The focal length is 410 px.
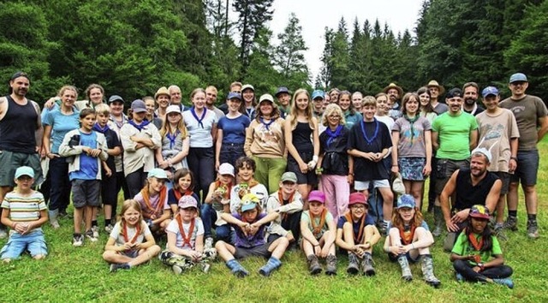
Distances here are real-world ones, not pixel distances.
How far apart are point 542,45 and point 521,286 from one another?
3037 cm

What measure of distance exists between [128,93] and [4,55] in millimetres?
7963

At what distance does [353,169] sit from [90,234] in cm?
429

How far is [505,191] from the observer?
6684 mm

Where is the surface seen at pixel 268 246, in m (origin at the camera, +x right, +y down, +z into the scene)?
(-0.08, 1.32, 5.68)

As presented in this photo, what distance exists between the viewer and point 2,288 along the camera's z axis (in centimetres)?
459

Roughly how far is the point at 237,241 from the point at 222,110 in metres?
3.35

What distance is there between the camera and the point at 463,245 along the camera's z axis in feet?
16.7

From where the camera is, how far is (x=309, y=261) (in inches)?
210

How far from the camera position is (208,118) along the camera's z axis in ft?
23.4

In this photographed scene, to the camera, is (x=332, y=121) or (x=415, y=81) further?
(x=415, y=81)

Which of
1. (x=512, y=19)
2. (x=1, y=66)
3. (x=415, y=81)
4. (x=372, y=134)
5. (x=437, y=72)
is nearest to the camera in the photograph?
(x=372, y=134)

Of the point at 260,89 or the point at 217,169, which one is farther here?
the point at 260,89

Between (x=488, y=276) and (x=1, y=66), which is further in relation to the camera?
(x=1, y=66)

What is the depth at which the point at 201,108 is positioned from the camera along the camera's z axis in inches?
281

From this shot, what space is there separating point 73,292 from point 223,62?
3392cm

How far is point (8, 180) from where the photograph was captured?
6.27 metres

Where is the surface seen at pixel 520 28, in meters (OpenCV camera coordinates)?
(20.26, -10.11, 33.50)

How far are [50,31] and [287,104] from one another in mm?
26011

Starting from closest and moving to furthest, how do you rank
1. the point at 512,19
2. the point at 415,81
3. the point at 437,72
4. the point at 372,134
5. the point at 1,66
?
the point at 372,134 → the point at 1,66 → the point at 512,19 → the point at 437,72 → the point at 415,81

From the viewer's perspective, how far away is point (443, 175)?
6.73 m

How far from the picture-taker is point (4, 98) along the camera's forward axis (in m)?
6.29

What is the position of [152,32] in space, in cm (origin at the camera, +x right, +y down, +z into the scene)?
(-921, -908, 3095)
